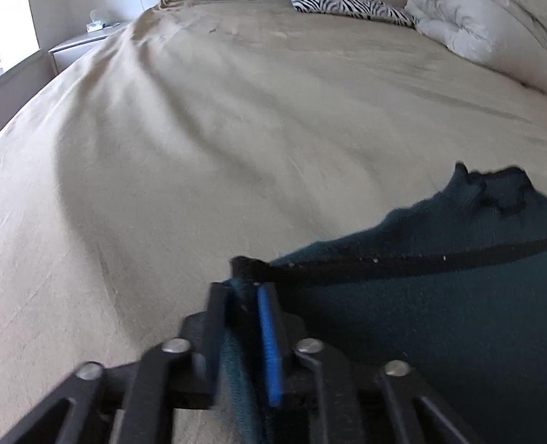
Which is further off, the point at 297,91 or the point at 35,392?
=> the point at 297,91
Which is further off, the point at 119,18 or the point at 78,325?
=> the point at 119,18
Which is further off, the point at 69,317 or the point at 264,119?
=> the point at 264,119
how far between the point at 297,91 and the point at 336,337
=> about 0.298m
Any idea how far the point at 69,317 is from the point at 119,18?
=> about 1.957m
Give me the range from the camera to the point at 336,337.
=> about 0.125m
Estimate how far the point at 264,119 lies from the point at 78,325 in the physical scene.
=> about 0.239m
